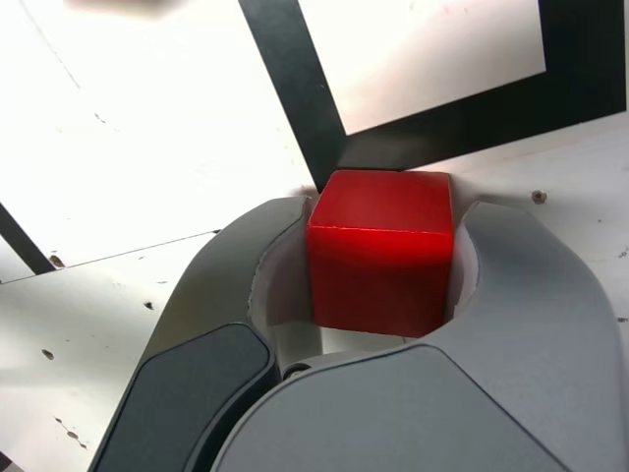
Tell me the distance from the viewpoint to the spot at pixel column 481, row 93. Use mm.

approx. 116mm

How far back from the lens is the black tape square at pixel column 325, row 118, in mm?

approx. 132mm

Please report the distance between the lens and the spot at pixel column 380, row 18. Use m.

approx. 0.112m

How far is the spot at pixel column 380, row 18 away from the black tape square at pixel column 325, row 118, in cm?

approx. 3.5cm

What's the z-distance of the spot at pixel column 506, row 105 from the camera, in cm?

approx. 11.5cm

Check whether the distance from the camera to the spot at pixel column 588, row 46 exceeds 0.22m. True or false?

false

